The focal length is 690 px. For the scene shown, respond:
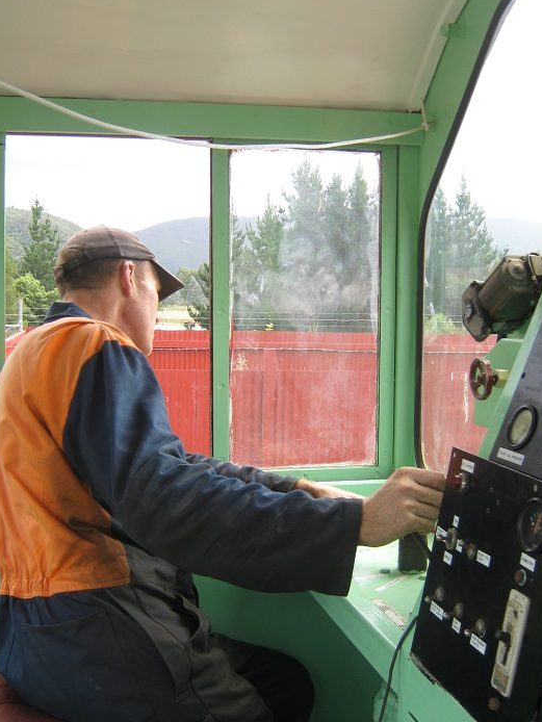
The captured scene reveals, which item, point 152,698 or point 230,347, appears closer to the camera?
point 152,698

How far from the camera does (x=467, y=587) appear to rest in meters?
0.84

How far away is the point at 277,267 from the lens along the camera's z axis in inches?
81.5

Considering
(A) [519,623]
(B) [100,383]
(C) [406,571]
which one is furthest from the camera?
(C) [406,571]

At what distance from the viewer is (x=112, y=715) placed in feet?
4.11

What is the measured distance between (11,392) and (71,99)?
97 centimetres

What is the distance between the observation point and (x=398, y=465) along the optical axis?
2.13m

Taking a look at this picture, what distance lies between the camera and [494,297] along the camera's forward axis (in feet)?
3.71

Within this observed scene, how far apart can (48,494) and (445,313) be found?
1.18 m

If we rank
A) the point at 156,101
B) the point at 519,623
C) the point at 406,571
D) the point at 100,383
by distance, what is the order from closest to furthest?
the point at 519,623 → the point at 100,383 → the point at 406,571 → the point at 156,101

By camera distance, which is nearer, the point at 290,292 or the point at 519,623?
the point at 519,623

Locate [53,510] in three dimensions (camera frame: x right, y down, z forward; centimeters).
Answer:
(-42, 29, 134)

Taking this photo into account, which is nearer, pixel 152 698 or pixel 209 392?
pixel 152 698

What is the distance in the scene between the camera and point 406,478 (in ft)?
3.76

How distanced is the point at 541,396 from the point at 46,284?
1.53 m

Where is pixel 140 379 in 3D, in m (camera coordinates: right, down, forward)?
(-0.24, 0.03, 1.27)

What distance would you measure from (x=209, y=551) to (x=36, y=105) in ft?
4.54

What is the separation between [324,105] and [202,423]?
100cm

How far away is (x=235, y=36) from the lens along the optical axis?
1.83m

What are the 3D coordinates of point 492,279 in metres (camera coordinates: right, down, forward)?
(0.36, -0.13, 1.13)

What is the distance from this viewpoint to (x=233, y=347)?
2.07m

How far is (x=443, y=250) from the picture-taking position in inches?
76.6

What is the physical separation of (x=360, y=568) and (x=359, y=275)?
3.00ft
